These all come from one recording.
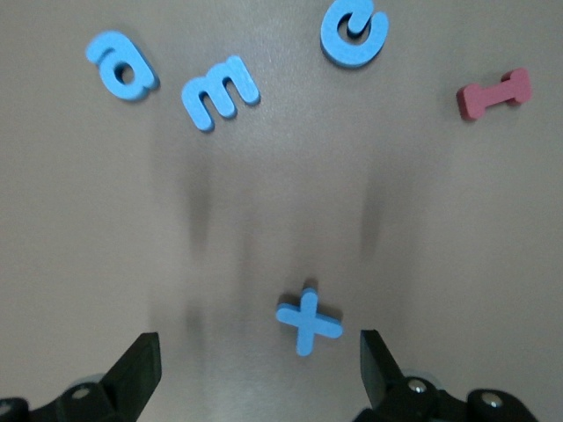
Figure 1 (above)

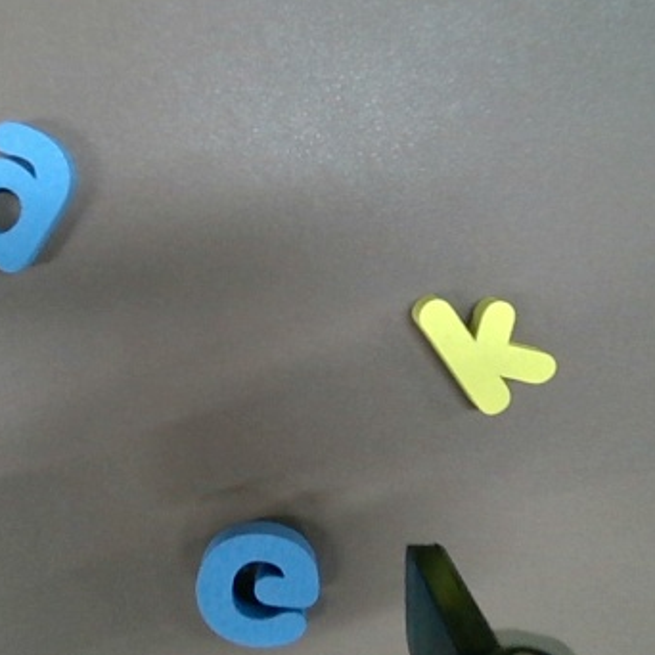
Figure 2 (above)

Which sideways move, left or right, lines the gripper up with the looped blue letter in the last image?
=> Left.
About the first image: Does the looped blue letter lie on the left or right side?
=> Left.
